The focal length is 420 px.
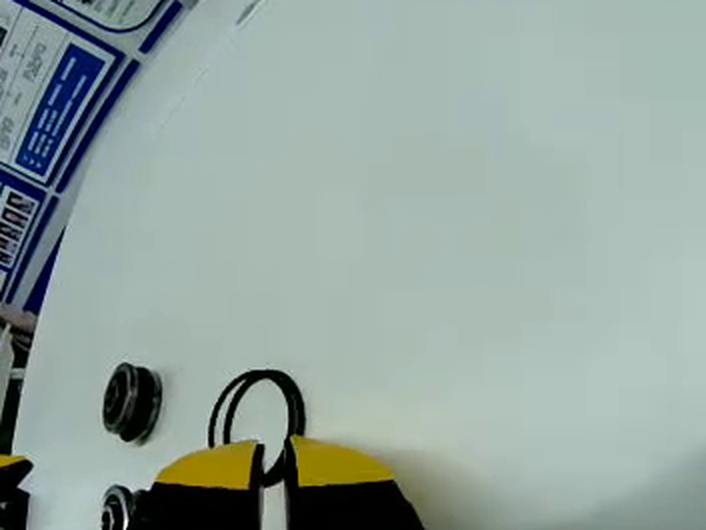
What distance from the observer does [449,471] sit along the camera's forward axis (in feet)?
0.305

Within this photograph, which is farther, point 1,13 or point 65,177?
point 65,177

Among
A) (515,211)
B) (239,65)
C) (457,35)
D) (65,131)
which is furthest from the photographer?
(65,131)

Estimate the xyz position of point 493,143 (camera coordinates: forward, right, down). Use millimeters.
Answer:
(122, 44, -36)

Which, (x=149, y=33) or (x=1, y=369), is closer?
(x=1, y=369)

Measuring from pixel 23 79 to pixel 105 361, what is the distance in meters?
2.464

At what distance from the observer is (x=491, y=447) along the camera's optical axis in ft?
0.292

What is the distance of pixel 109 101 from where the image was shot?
202.6cm

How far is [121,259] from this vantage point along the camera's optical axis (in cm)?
35.2

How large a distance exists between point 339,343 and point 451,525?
0.068 m

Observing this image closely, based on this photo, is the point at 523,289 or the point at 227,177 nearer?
the point at 523,289

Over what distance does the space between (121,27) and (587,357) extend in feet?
7.904

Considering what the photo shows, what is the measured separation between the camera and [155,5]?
1689 mm

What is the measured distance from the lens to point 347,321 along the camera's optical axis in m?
0.136

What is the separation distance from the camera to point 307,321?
149 mm

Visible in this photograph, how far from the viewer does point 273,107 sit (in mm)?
245

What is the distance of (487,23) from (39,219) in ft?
10.935

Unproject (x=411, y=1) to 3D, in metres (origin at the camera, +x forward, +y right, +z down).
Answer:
(0.184, 0.035, -0.132)

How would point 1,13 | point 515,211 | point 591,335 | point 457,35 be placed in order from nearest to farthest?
point 591,335
point 515,211
point 457,35
point 1,13

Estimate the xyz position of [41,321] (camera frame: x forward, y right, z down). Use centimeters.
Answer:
(62.9, -57.3, 11.5)

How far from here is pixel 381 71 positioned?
7.01 inches

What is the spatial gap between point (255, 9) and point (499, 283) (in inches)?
16.50

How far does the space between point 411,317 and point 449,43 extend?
111mm
